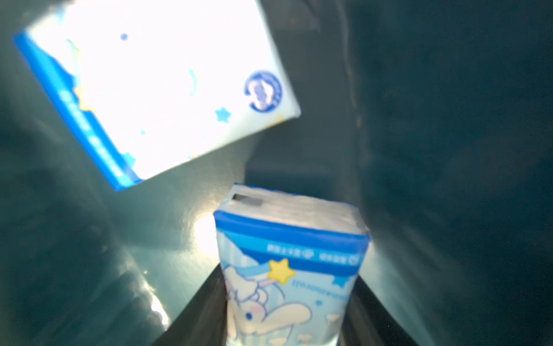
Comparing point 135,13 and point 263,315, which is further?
point 263,315

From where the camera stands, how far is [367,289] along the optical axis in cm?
7.3

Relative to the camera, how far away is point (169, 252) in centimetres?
10.4

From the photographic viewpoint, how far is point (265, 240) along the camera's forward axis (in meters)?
0.067

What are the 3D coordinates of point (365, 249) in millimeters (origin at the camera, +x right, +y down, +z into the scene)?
(31, 26, 67)

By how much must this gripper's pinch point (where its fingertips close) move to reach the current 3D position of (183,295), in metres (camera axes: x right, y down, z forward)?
(-0.058, 0.018, 0.019)

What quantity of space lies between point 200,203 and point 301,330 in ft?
0.222

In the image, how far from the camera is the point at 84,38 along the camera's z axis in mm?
51

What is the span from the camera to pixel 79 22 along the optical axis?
0.050 meters

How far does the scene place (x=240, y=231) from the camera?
66 mm

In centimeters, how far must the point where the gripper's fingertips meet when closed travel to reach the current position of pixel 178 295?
6.7

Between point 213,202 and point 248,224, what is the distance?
37mm

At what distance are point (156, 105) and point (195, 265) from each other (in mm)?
85

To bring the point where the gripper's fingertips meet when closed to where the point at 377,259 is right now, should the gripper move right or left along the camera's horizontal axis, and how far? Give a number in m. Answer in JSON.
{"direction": "right", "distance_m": 0.051}

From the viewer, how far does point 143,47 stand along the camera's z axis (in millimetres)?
53

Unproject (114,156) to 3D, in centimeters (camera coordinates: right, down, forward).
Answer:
(-5.2, -0.4, 6.2)

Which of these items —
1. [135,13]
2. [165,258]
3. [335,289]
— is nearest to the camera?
[135,13]

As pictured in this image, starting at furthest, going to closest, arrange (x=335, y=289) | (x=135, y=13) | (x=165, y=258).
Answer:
(x=165, y=258) > (x=335, y=289) > (x=135, y=13)

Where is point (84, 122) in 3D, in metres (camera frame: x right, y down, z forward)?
(-0.057, -0.013, 0.058)

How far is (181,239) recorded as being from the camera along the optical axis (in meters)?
0.102

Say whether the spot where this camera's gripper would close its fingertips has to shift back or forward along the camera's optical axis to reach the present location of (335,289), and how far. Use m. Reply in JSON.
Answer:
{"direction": "back", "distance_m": 0.023}

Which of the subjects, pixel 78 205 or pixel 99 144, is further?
pixel 78 205

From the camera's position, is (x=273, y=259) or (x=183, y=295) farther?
(x=183, y=295)

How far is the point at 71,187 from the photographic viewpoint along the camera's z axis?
0.266ft

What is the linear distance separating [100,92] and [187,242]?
7.4cm

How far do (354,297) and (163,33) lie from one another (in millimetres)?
100
